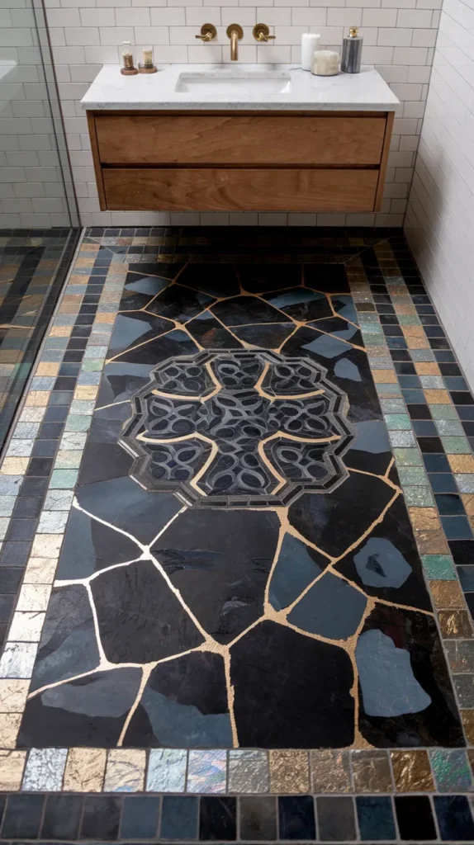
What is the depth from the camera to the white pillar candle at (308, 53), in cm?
334.0
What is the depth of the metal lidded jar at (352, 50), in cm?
331.2
